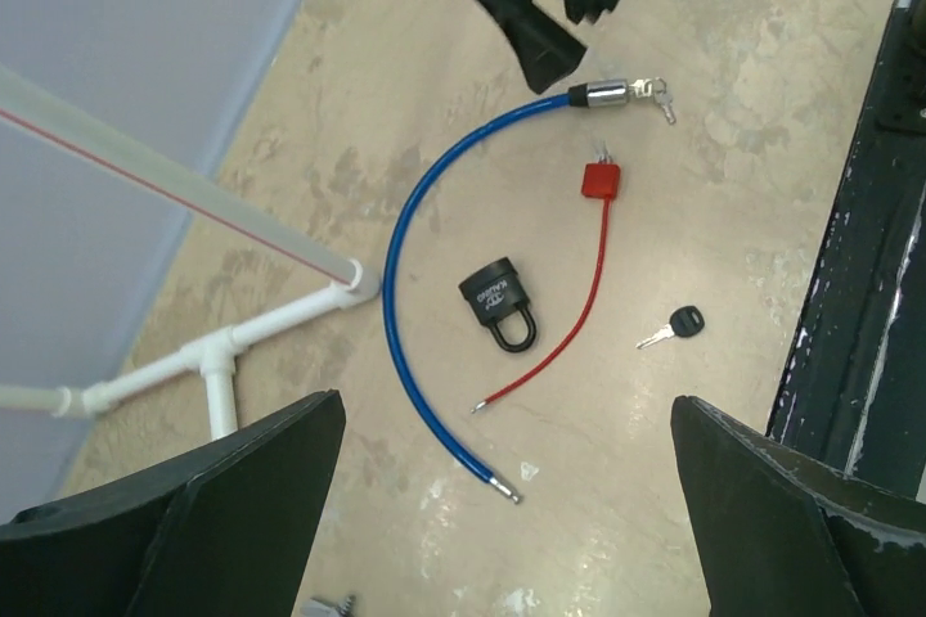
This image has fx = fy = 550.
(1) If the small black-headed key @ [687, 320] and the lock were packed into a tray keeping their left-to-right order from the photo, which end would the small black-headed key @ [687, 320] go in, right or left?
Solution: Right
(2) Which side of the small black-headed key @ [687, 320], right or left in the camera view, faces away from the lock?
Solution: Right
